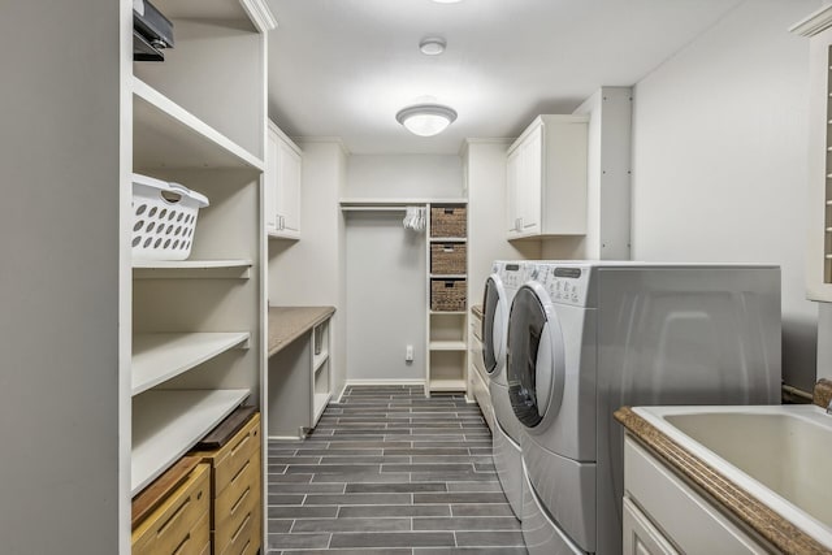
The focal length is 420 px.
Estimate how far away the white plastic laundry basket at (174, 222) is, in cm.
118.2
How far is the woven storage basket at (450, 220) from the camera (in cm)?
382.8
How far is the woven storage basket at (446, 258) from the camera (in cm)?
383.2
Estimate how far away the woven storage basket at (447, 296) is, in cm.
383.0
